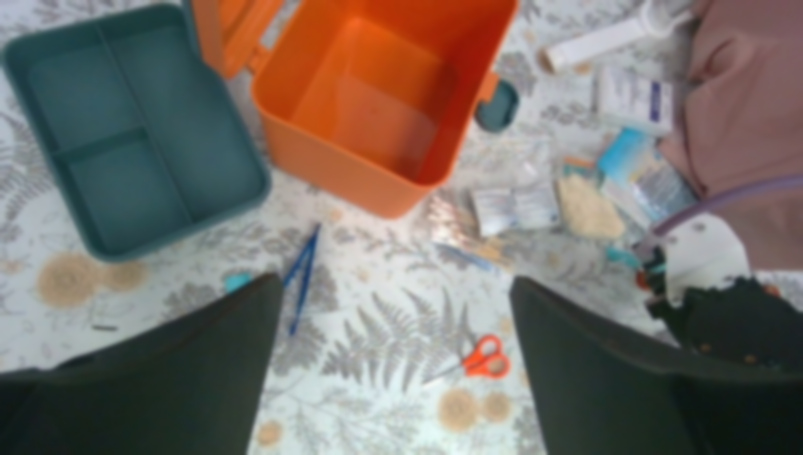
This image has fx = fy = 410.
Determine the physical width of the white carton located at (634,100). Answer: 2.7 inches
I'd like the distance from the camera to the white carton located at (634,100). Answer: 19.6 inches
